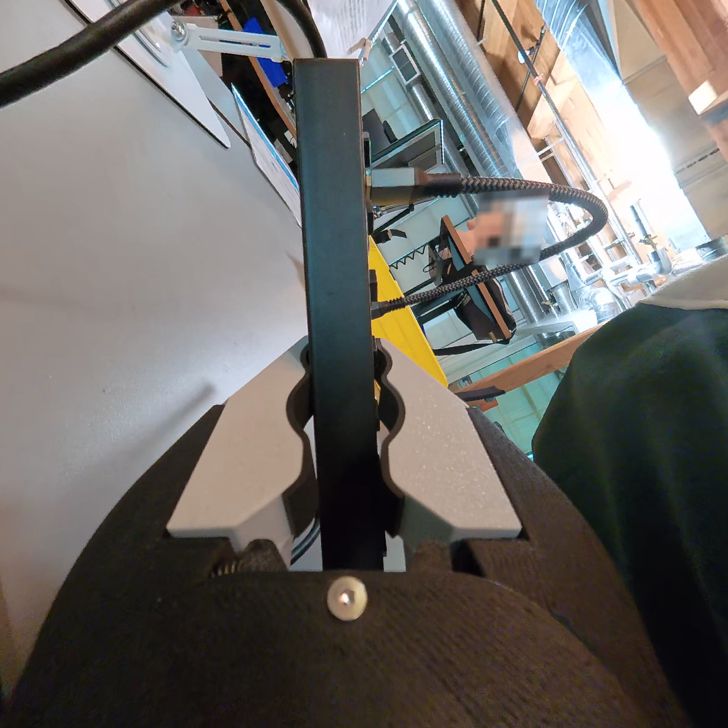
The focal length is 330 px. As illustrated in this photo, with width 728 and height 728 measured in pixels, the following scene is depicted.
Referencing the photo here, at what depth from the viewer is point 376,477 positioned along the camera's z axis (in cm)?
10.7

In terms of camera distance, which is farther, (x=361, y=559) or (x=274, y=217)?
(x=274, y=217)

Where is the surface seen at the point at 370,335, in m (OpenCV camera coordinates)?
(0.002, -0.009, 0.107)

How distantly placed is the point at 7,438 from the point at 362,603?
10.2cm

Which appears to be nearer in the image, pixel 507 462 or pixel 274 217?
pixel 507 462

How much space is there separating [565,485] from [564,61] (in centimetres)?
469.8

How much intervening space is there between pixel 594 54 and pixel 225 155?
3099 millimetres

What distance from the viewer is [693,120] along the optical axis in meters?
2.18

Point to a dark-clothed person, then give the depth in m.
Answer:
(642, 490), 0.185 m

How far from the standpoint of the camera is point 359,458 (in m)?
0.11

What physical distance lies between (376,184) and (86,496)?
0.13 meters

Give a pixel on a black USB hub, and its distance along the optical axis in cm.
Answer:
[329,190], 10.3 cm

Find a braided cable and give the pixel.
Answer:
(557, 190)

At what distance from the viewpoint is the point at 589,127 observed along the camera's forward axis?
3995 millimetres

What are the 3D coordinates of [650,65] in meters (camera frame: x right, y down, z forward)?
(1.782, -1.864, 2.191)

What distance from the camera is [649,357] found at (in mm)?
225

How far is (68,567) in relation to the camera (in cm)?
8.3

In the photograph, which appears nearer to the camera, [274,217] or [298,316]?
[298,316]

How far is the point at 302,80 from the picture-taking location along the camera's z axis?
101 mm

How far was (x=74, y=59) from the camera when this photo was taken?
0.08m
